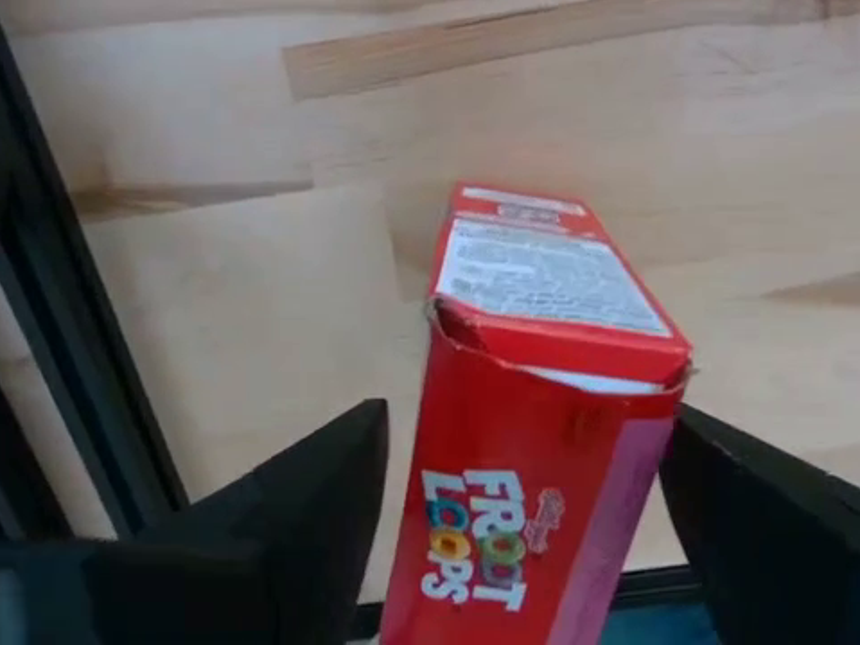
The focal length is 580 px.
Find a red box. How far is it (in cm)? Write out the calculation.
Position in the image: (557, 367)
Edge pixels: (421, 413), (663, 448)
Span in the image = √((663 - 421)² + (448 - 413)²) = 245 px
Real span ≈ 3.8 cm
Depth = focal length · real span / span in the image = 580 · 3.8 / 245 = 9.0 cm
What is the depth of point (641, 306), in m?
0.100
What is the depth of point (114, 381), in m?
0.218
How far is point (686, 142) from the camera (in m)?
0.195
